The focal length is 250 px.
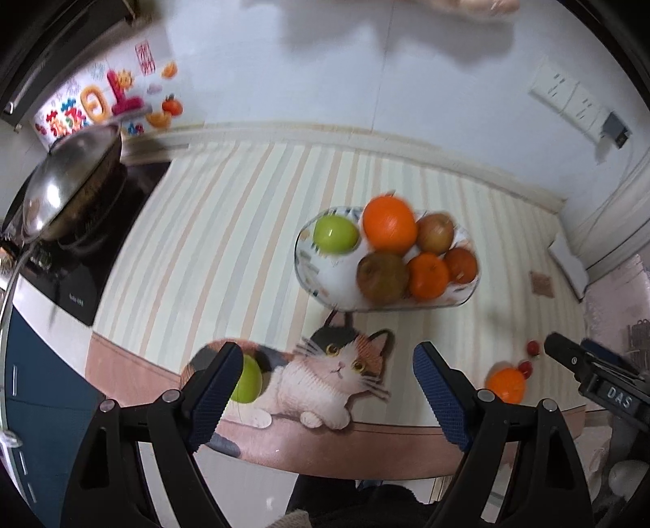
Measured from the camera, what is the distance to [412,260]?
311 millimetres

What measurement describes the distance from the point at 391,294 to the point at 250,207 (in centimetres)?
27.3

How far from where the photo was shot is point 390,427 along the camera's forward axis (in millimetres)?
266

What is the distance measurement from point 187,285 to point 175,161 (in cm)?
33.5

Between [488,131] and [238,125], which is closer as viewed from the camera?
[488,131]

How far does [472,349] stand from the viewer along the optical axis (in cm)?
31.1

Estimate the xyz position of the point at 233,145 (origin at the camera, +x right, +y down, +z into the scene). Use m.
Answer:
(-0.208, -0.290, 0.475)

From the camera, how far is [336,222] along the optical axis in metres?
0.32

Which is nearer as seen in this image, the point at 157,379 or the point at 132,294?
the point at 157,379

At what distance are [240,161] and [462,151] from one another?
46.3cm

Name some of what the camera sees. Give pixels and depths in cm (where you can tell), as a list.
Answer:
- loose orange (505, 384): 24.7 cm
- wok (69, 187)
- cat-picture mat (325, 378): 29.4 cm
- patterned plate (321, 280): 33.7 cm
- loose green apple (248, 380): 25.0 cm
- wall socket (568, 98)

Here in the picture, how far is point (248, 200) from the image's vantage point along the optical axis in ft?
1.34

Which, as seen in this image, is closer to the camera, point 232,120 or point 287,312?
point 287,312

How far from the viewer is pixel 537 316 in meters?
0.33

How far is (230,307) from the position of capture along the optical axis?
1.076 feet

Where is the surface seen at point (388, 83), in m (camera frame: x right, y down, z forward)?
(0.106, -0.332, 0.327)

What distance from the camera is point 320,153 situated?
0.46 metres

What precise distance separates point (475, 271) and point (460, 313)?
69 mm
